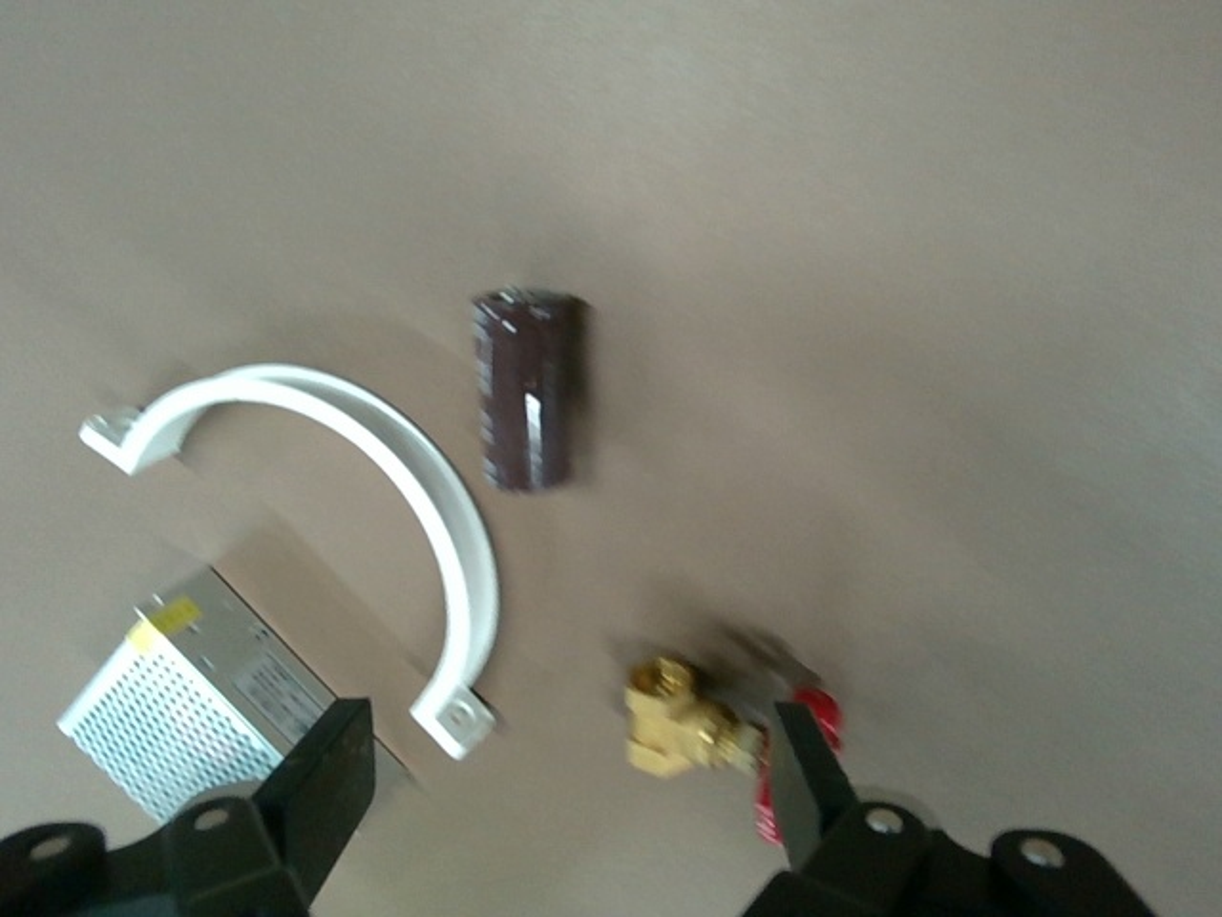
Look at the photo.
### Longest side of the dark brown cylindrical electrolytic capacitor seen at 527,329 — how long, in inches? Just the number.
2.5

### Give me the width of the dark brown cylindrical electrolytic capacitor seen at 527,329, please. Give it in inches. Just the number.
1.2

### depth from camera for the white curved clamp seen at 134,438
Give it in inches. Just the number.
11.1

